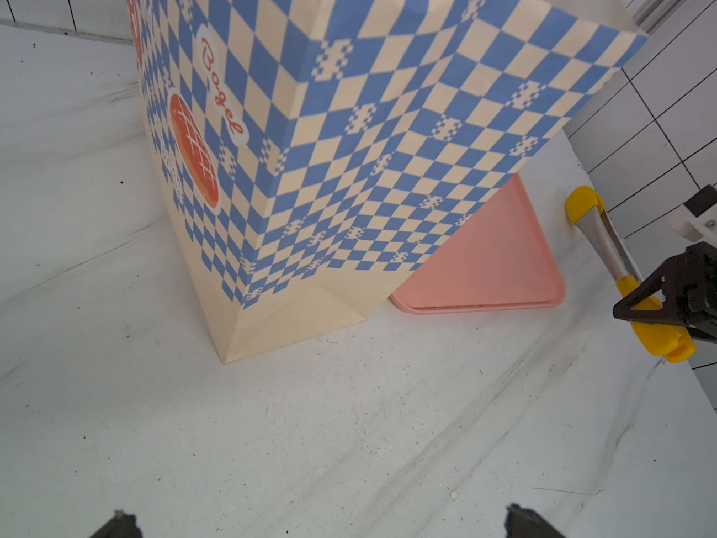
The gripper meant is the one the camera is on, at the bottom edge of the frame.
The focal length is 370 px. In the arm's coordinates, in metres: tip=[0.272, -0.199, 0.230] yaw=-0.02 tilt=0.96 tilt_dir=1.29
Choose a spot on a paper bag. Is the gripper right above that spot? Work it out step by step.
Paper bag: pixel (345, 112)
Going straight down, the gripper lands at: (213, 511)
Gap right in the picture ≈ 0.001 m
Gap up in the picture ≈ 0.108 m
Picture right, in the arm's axes = (cos(yaw), sin(yaw)) = (cos(-0.02), sin(-0.02)) = (1.000, -0.020)
Picture up, in the arm's axes = (-sin(yaw), cos(yaw)) = (0.020, 1.000)
Move = gap right * picture right + gap up * picture up = 0.001 * (1.000, -0.020) + 0.108 * (0.020, 1.000) = (0.003, 0.108) m
Target = tip + move = (0.272, -0.199) + (0.003, 0.108) = (0.275, -0.091) m
Distance to move = sqrt(0.003^2 + 0.108^2) = 0.108 m
Lined up (within 0.02 m)? 0.108 >= 0.02, so no
